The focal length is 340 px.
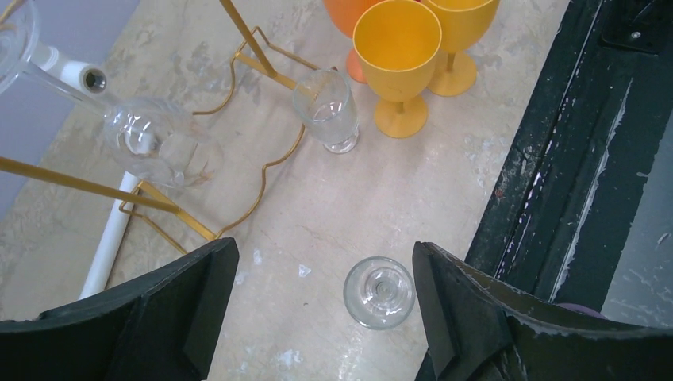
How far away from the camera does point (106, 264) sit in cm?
49.0

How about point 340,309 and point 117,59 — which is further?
point 117,59

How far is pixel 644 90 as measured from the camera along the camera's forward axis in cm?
41.9

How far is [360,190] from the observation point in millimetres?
464

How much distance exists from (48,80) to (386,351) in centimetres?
51.0

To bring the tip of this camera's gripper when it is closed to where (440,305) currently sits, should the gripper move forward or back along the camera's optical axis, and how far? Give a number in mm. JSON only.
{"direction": "back", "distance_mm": 38}

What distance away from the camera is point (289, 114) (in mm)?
514

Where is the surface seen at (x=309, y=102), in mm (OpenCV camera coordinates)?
(-40, -114, 431)

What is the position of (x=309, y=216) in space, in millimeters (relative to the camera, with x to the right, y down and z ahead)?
(-45, 31, 469)

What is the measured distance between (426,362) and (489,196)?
0.216 meters

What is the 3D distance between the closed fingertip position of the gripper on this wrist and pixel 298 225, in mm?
325

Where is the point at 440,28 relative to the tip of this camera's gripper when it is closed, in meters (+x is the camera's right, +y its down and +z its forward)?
(0.100, -0.177, 0.166)

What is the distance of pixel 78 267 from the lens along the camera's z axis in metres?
0.519

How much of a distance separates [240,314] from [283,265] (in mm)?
87

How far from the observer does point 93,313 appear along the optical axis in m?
0.070

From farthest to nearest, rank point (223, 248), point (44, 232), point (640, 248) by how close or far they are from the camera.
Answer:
point (44, 232) → point (640, 248) → point (223, 248)

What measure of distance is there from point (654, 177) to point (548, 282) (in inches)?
6.87

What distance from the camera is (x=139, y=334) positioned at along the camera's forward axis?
7.7 centimetres

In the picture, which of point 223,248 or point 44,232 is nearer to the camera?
point 223,248

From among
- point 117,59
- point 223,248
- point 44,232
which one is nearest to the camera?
point 223,248

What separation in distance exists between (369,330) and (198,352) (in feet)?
1.112

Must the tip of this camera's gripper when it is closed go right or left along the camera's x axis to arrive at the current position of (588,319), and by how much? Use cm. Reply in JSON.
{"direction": "right", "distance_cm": 5.8}

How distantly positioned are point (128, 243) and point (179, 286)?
1.644 ft

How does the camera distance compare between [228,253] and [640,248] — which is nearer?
[228,253]

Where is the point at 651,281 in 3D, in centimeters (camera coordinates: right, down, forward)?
(33.8, 9.6, 36.8)

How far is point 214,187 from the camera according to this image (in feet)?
1.666

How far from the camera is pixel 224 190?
1.653 feet
